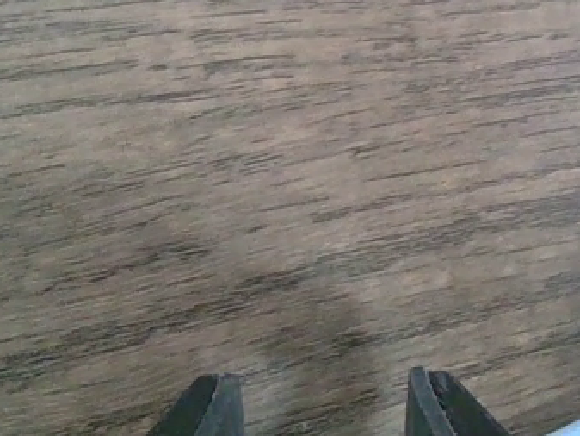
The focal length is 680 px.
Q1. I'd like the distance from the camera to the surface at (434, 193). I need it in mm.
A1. 117 millimetres

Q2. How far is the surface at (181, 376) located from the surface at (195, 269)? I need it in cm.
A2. 1.6 centimetres

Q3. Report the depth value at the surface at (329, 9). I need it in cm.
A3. 11.6 centimetres

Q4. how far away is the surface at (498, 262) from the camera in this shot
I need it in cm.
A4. 11.8 centimetres

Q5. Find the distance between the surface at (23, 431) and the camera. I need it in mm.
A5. 97 millimetres

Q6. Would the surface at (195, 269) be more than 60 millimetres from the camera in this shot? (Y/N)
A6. Y

